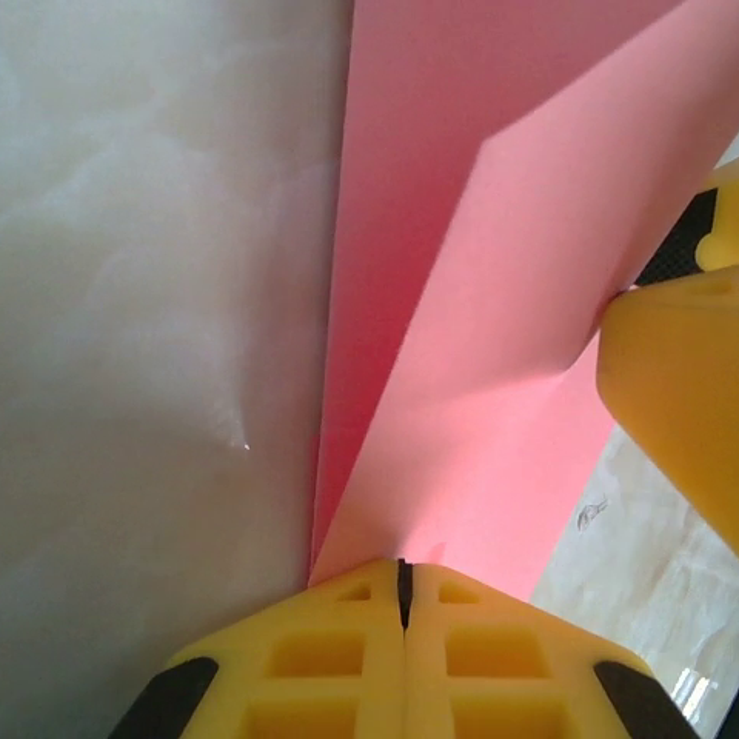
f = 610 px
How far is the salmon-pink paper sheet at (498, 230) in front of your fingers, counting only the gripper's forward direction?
around 7 millimeters
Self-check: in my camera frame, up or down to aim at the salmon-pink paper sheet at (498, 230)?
up
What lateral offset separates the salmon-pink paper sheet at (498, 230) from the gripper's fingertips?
11 millimeters to the right
